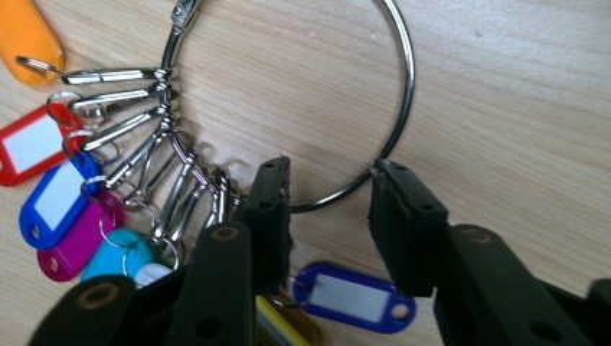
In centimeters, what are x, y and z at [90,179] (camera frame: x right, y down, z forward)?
(-7.9, 0.3, 11.5)

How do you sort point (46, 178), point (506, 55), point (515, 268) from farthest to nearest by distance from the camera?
point (46, 178)
point (506, 55)
point (515, 268)

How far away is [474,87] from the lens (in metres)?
0.103

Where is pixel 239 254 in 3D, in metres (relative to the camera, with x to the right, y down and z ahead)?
(-0.013, 0.016, 0.063)

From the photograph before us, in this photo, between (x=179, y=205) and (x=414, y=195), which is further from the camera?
(x=179, y=205)

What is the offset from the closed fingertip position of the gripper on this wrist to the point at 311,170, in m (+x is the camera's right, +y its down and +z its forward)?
(-0.006, -0.007, 0.001)

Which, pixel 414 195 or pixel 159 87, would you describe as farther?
pixel 159 87

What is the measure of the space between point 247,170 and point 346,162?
0.119 ft

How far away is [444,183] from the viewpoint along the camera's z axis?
4.34 inches

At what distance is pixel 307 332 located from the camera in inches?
4.79

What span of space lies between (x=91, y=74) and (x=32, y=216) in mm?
64

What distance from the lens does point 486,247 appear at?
65 millimetres

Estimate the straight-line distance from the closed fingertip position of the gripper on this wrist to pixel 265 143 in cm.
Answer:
2.9

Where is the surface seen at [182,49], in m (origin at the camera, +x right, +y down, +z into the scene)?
(-0.043, -0.043, 0.109)

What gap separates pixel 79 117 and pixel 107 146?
0.013 meters

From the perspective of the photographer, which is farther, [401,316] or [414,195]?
[401,316]

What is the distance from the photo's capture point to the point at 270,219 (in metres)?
0.072

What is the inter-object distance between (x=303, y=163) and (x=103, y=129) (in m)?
0.076

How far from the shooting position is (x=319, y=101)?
108mm

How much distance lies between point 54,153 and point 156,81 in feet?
0.161

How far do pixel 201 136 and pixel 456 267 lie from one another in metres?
0.092

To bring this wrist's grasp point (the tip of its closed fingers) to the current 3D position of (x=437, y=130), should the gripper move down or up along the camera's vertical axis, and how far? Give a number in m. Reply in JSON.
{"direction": "up", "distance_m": 0.021}

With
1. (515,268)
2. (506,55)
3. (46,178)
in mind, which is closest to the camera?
(515,268)

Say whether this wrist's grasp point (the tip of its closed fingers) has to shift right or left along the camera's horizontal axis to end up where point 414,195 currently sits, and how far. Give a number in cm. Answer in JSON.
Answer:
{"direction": "right", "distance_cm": 1.7}

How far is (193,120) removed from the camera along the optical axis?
4.47 inches

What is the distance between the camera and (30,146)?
0.118 meters

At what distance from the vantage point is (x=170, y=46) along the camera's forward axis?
107 millimetres
